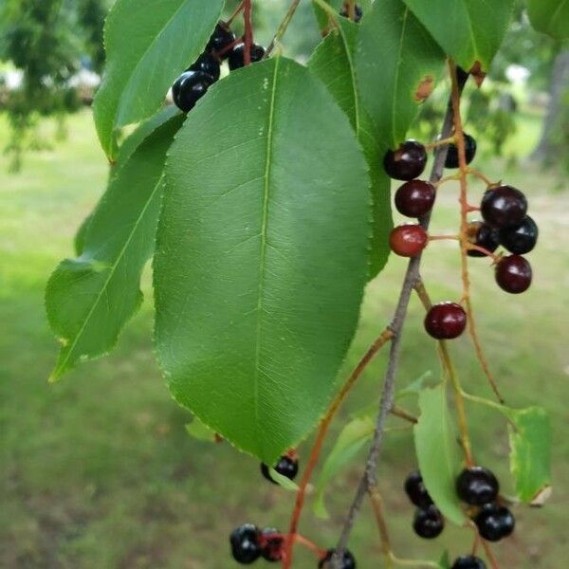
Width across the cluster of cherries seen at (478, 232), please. 2.7 cm
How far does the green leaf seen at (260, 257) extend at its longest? 7.3 cm
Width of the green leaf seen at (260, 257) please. 3.9 cm
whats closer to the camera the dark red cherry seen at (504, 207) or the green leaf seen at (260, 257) the green leaf
